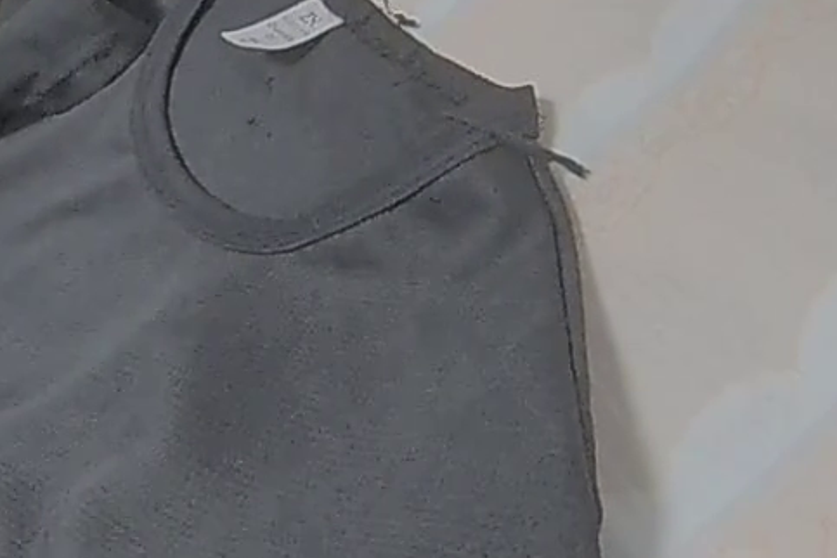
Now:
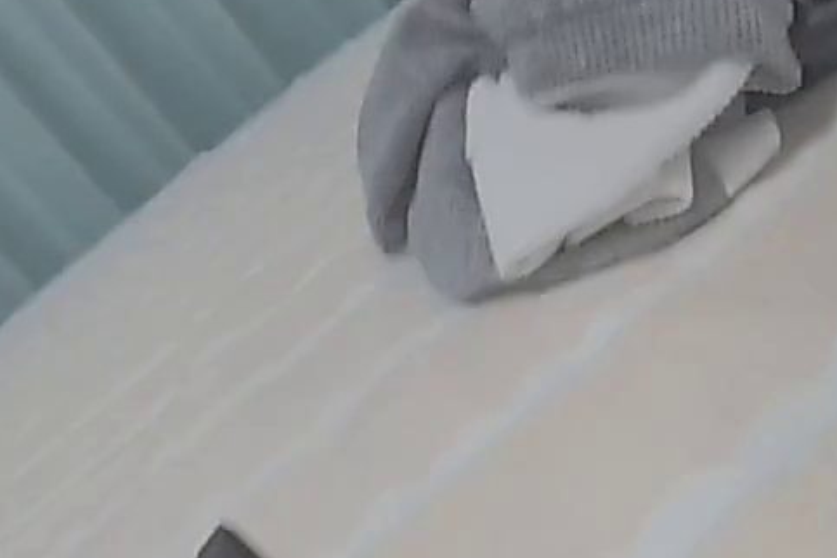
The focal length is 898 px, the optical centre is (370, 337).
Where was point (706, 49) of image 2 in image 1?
out of view
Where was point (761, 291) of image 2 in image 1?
out of view
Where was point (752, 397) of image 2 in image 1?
out of view
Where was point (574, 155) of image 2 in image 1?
out of view
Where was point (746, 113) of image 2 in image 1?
out of view
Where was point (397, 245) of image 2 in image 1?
out of view
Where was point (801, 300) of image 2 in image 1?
out of view
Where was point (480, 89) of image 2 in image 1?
out of view
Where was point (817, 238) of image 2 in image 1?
out of view
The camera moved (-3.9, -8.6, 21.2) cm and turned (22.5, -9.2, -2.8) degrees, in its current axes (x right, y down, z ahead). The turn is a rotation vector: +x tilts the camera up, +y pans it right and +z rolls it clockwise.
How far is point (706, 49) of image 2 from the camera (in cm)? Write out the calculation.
Match in image 1: out of view, so can't triangulate
Depth: about 23.8 cm
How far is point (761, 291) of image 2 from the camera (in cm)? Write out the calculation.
Match in image 1: out of view, so can't triangulate
Depth: about 22.0 cm
